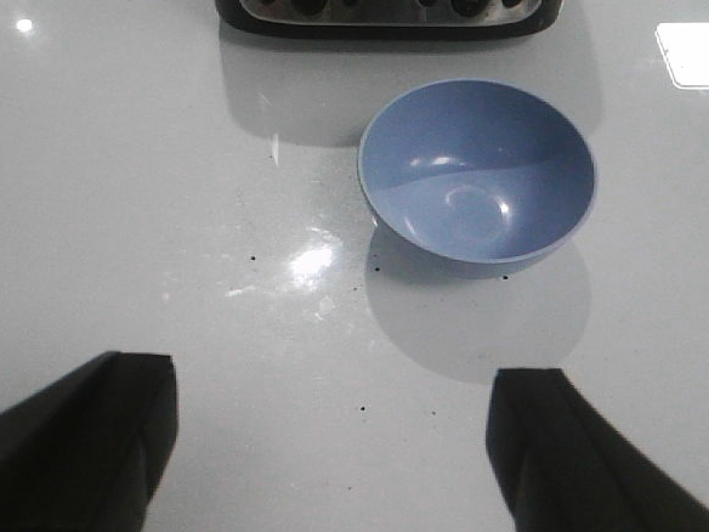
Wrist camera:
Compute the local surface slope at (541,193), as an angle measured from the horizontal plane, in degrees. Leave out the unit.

61

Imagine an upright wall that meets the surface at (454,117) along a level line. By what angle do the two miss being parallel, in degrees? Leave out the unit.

21

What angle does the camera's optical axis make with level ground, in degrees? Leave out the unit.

59

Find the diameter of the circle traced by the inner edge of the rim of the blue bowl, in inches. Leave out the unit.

5

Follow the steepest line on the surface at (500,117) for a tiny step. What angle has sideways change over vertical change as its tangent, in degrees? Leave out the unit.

20

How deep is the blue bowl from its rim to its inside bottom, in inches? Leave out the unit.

2

